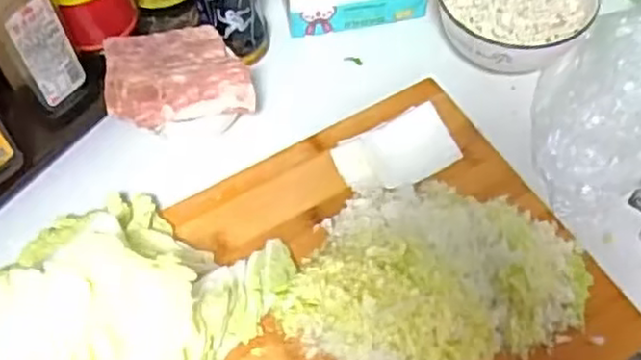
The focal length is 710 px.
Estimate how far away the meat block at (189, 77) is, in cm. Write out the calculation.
Edge pixels: (103, 89), (250, 69)
Actual span ≈ 13.2 cm
Span in pixels = sqrt((250 - 103)^2 + (89 - 69)^2) = 148 px
Depth = focal length * actual span / span in pixels = 710 * 13.2 / 148 = 63.3 cm
